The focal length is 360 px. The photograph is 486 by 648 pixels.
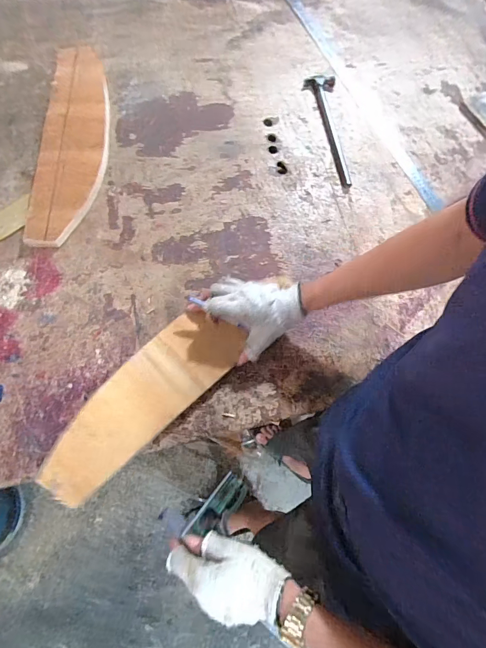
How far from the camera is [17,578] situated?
1033mm

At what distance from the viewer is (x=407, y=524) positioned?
292mm

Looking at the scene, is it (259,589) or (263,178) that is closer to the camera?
(259,589)

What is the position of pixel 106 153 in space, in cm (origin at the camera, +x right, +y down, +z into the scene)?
(-26.7, -33.5, 69.5)

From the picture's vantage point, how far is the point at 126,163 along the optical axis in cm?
70.3

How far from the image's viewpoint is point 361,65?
32.49 inches

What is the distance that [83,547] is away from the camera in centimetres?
108.9

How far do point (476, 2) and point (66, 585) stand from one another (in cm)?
195.6

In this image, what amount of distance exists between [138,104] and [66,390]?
610 millimetres

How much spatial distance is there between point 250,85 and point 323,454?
0.777 meters

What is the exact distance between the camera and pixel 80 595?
104.6 centimetres

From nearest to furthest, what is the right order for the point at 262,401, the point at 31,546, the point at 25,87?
1. the point at 262,401
2. the point at 25,87
3. the point at 31,546

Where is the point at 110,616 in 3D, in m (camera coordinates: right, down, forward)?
(-0.386, 0.856, 1.037)

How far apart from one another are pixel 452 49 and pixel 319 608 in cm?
112.0

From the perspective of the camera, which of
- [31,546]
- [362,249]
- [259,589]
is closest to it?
[259,589]

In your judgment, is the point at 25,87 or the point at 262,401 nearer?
the point at 262,401

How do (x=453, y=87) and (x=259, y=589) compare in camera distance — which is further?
(x=453, y=87)

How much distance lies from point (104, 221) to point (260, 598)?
0.629 metres

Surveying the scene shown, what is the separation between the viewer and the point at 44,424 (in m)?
0.538

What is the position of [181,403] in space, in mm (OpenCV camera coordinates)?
(-95, 123, 552)

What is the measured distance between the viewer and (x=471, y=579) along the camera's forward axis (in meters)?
0.247

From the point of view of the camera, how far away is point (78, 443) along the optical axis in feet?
1.672

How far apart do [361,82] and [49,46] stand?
0.708 m
